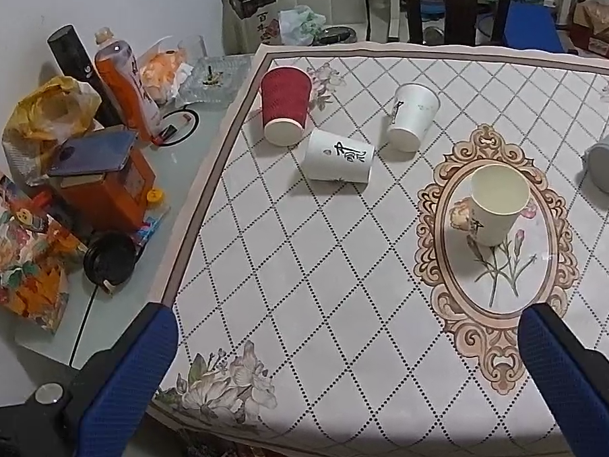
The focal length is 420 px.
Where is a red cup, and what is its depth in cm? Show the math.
Location: (285, 105)
Edge pixels: (261, 106), (310, 106)
Size in pixels = 310 − 261 = 49 px
Physical size ≈ 7.5 cm
Depth = focal length × physical size ÷ size in pixels = 420 × 7.5 ÷ 49 = 64.3 cm
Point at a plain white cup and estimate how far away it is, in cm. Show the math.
Location: (411, 116)
Edge pixels: (400, 151), (422, 85)
Size in pixels = √((422 − 400)² + (151 − 85)²) = 70 px
Physical size ≈ 10.5 cm
Depth = focal length × physical size ÷ size in pixels = 420 × 10.5 ÷ 70 = 63.0 cm
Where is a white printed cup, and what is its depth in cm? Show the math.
Location: (338, 158)
Edge pixels: (302, 152), (370, 167)
Size in pixels = √((370 − 302)² + (167 − 152)²) = 70 px
Physical size ≈ 9.2 cm
Depth = focal length × physical size ÷ size in pixels = 420 × 9.2 ÷ 70 = 55.2 cm
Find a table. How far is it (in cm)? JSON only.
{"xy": [342, 414], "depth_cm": 38.3}
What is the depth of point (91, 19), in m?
0.629
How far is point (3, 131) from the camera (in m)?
0.464
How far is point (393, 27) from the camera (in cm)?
218.4
